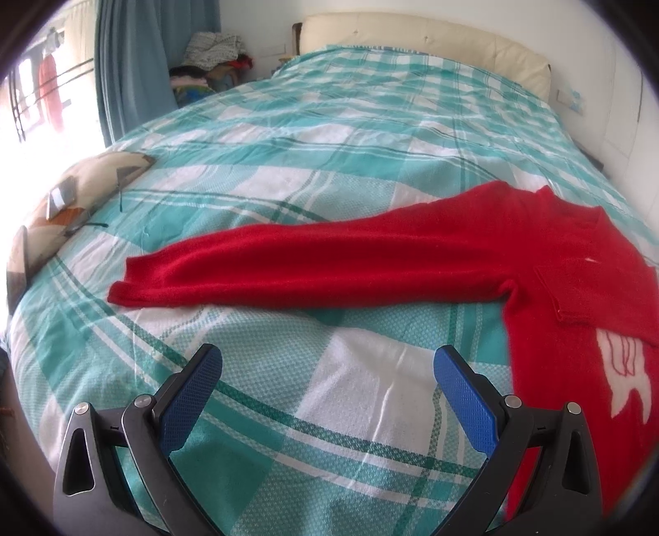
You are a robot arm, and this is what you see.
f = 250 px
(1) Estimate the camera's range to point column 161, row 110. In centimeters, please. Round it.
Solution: ~111 centimeters
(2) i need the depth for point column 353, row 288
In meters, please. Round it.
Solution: ~0.17 meters
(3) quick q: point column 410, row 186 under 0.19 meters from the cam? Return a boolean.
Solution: false
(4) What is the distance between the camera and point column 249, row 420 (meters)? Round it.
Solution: ~0.11 meters
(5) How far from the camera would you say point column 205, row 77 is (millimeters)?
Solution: ~1289 millimeters
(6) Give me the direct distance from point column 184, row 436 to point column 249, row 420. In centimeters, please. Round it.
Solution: ~6 centimeters
